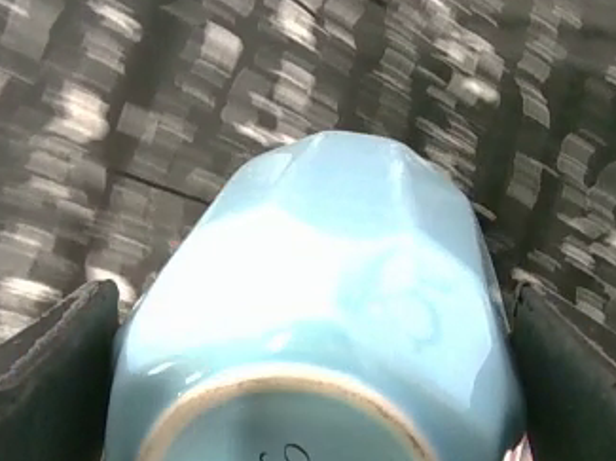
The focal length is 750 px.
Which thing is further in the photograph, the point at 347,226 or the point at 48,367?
the point at 347,226

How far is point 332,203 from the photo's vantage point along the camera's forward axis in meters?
0.133

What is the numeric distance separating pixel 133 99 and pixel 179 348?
1.606 feet

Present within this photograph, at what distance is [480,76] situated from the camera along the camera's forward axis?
448 millimetres

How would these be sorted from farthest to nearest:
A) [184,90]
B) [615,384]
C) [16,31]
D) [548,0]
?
[16,31] > [184,90] > [548,0] > [615,384]

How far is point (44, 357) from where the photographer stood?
0.342 feet

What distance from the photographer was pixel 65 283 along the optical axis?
56.4 cm

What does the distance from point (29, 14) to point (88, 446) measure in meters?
0.607

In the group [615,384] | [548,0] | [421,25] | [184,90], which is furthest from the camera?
[184,90]

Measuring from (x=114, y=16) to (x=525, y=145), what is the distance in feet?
1.152

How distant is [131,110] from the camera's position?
0.568 metres

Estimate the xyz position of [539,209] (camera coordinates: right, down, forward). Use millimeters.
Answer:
(131, -12, 418)

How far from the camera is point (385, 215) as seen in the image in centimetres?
13.1

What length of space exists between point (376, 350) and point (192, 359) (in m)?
0.026

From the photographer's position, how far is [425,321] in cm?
11.2

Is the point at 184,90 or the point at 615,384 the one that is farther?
the point at 184,90

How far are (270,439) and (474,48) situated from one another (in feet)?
1.282

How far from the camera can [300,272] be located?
113 mm

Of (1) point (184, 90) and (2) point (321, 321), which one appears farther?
(1) point (184, 90)

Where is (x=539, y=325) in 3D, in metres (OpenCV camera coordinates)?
(0.039, 0.016, 0.125)

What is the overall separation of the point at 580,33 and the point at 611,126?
6.0cm

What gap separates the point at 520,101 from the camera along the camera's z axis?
434 mm

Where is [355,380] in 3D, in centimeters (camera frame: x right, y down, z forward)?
(0.6, 2.0, 10.2)
